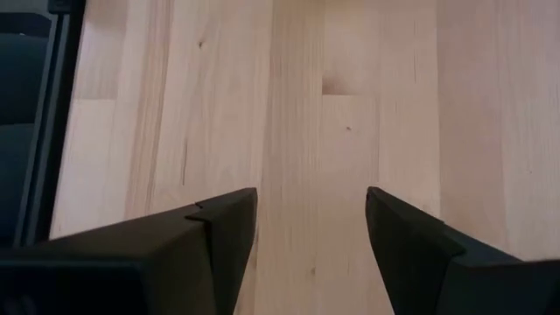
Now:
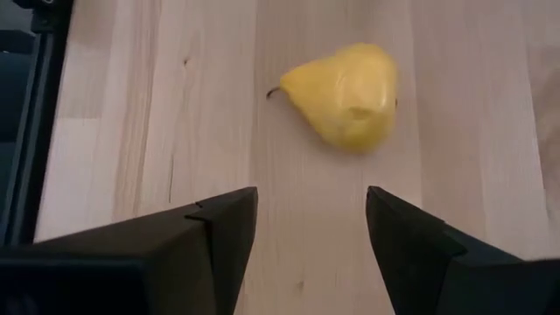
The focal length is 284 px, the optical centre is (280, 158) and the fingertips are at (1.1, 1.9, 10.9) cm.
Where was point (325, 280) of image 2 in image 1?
[337, 267]
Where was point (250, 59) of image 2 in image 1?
[266, 43]
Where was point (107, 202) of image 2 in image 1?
[121, 185]
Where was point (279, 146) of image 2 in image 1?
[293, 131]
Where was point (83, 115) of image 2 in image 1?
[99, 96]
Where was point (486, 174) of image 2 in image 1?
[507, 161]
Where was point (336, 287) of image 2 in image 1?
[348, 275]
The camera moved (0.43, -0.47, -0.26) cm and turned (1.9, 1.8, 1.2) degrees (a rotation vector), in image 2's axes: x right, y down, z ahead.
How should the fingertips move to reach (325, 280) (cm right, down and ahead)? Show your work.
Same point in image 1: (337, 267)
Lens distortion: small
Without the rotation = (337, 267) rotated by (-1.9, -1.8, -1.2) degrees = (331, 276)
Shift in x = 331 - 325 = 6 px, too small to triangulate
Depth: about 22.1 cm
Right of the camera = (x - centre x) * depth / focal length = (325 - 280) * 22.1 / 284 = 3.5 cm
Down from the camera = (y - centre y) * depth / focal length = (280 - 158) * 22.1 / 284 = 9.5 cm
Offset = (right, down, depth) - fingertips = (3.5, 9.5, 22.1) - (1.1, 1.9, 10.9) = (2.4, 7.6, 11.2) cm
Between the fingers? no
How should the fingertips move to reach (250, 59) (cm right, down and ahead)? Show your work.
Same point in image 1: (266, 43)
Lens distortion: small
Without the rotation = (266, 43) rotated by (-1.9, -1.8, -1.2) degrees = (255, 54)
Shift in x = 255 - 250 = 5 px, too small to triangulate
Depth: about 26.1 cm
Right of the camera = (x - centre x) * depth / focal length = (250 - 280) * 26.1 / 284 = -2.8 cm
Down from the camera = (y - centre y) * depth / focal length = (59 - 158) * 26.1 / 284 = -9.1 cm
Offset = (right, down, depth) - fingertips = (-2.8, -9.1, 26.1) - (1.1, 1.9, 10.9) = (-3.9, -11.0, 15.2) cm
Between the fingers? no
